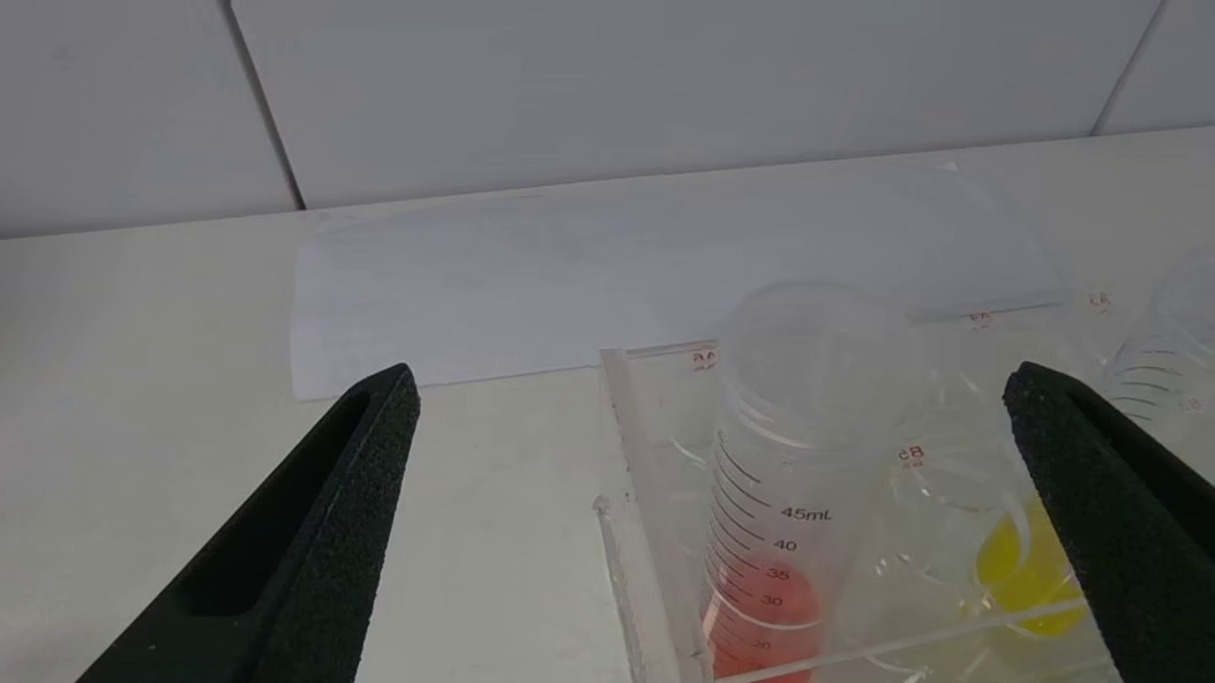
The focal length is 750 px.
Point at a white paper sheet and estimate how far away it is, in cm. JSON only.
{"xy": [493, 286], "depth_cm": 29.3}
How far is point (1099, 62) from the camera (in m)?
0.368
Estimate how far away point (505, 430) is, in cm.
25.3
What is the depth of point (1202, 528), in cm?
8.4
